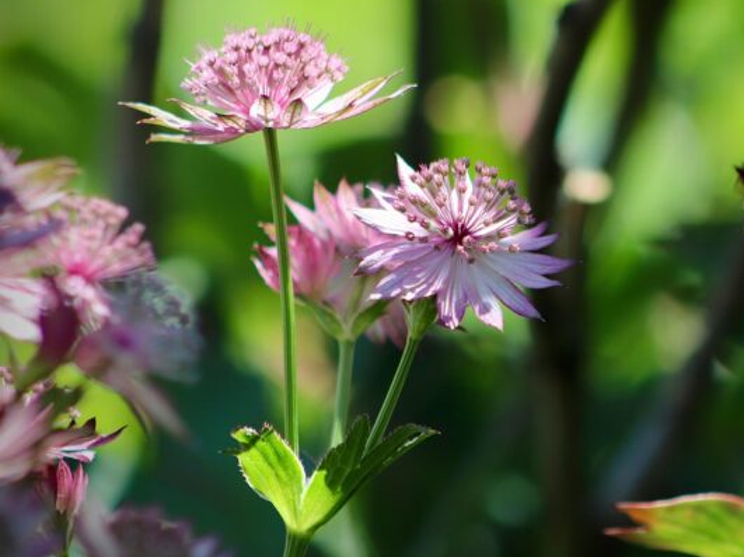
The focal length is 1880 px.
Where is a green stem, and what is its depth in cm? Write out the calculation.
Location: (286, 288)
Endpoints: (272, 129), (297, 454)
Size in pixels = sqrt((297 - 272)^2 + (454 - 129)^2) = 326 px
Actual size ≈ 3.5 cm
Depth = focal length * actual size / size in pixels = 1880 * 3.5 / 326 = 20.2 cm
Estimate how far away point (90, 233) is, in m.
0.214
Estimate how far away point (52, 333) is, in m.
0.186
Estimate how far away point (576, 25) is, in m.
0.296
